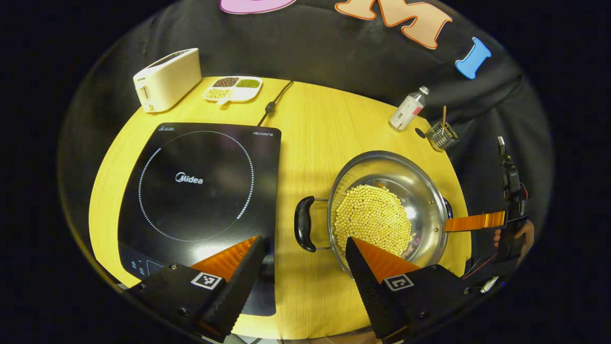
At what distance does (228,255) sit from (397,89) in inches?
26.29

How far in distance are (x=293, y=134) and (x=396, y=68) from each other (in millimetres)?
441

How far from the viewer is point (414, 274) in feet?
0.201

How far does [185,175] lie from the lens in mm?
187

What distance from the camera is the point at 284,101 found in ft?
1.303

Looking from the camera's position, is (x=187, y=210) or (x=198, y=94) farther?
(x=198, y=94)

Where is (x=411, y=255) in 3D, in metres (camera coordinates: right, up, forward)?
(0.195, -0.176, 0.225)

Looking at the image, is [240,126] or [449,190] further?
[449,190]

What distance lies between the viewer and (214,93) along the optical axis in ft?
1.126

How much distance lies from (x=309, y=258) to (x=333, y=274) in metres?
0.050

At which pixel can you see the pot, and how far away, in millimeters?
(384,210), 275 millimeters

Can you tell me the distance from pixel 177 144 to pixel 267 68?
0.422 metres

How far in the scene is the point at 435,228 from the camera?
233 millimetres

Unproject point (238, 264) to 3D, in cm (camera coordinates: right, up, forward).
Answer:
(-4.6, -7.1, 9.0)

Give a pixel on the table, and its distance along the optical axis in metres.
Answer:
(311, 126), 0.368 metres

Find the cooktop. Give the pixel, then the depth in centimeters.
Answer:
(201, 184), 18.9 centimeters

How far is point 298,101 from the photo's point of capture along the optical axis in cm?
41.2

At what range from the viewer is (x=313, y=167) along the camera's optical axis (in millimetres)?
310

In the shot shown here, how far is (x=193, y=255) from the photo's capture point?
138mm
